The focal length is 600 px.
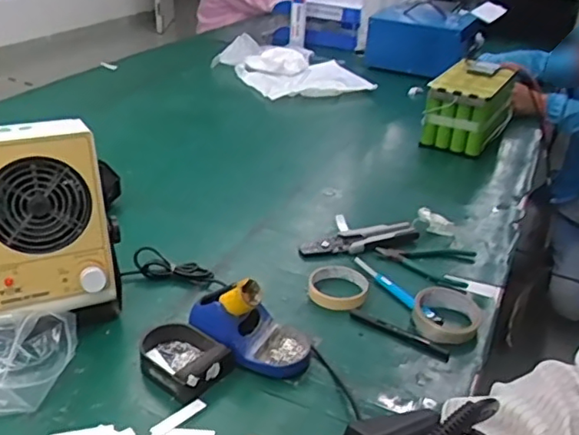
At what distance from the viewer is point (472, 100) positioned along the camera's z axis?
1.252 meters

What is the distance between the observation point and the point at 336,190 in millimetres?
1125

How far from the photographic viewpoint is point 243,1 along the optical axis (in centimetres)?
236.4

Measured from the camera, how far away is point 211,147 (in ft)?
4.022

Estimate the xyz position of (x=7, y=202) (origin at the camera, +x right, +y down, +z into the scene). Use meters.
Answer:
(-0.310, -0.016, 0.656)

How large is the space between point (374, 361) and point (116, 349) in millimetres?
314

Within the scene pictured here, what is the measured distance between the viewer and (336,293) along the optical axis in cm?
82.3

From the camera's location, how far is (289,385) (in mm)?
679

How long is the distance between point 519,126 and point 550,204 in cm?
57.9

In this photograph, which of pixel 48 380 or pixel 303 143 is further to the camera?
pixel 303 143

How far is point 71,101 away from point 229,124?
1.146 feet

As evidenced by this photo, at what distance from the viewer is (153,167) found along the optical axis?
112.0cm

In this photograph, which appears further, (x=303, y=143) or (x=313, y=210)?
(x=303, y=143)

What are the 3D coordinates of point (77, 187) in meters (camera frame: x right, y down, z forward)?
(-0.241, -0.034, 0.680)

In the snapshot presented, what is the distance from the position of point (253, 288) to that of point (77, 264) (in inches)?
8.20

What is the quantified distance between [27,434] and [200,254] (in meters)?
0.408

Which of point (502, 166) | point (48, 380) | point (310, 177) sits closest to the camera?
point (48, 380)

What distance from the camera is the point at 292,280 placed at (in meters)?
0.864

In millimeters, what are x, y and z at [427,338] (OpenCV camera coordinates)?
(174, 152, 752)

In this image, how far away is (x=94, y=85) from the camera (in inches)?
57.34

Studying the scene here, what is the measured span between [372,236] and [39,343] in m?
0.507

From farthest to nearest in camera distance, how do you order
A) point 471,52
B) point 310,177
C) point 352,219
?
point 471,52 > point 310,177 > point 352,219
